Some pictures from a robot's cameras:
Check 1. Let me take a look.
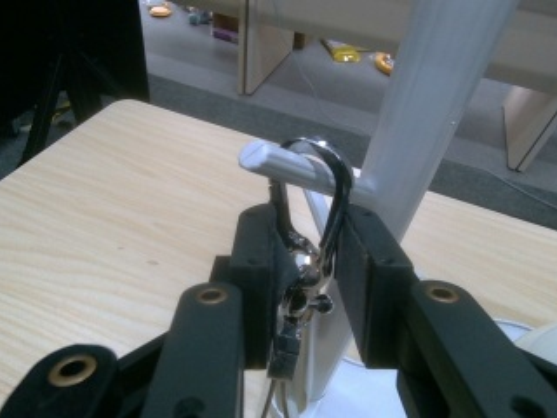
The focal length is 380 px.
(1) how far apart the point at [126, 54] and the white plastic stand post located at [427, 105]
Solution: Around 142.8 centimetres.
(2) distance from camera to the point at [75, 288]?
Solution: Estimated at 29.3 centimetres.
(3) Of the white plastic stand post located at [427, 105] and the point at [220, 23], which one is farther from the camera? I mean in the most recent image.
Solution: The point at [220, 23].
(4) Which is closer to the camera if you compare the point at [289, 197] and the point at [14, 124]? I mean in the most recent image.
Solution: The point at [289, 197] is nearer the lens.
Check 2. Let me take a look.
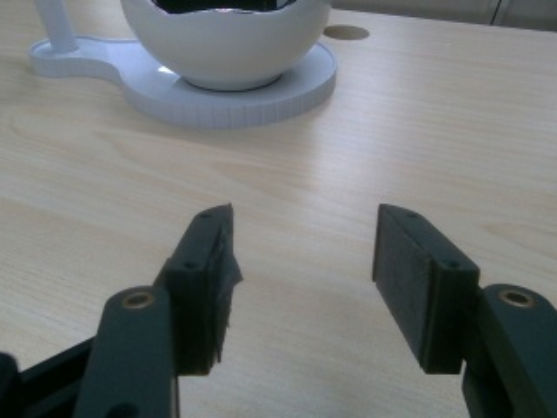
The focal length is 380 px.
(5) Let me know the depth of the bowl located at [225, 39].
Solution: It's roughly 20.9 centimetres from the lens.
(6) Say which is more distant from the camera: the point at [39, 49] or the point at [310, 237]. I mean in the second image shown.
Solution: Probably the point at [39, 49].
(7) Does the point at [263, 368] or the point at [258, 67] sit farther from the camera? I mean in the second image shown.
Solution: The point at [258, 67], it's more distant.
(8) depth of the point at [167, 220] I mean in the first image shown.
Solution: Maybe 34.8 centimetres.
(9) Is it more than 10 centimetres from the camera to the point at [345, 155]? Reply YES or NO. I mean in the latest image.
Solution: YES.
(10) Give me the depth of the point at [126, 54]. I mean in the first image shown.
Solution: Depth: 130.0 centimetres.
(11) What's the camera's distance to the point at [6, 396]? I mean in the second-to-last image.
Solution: Its depth is about 23.8 centimetres.
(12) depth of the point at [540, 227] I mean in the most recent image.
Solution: Roughly 18.3 centimetres.
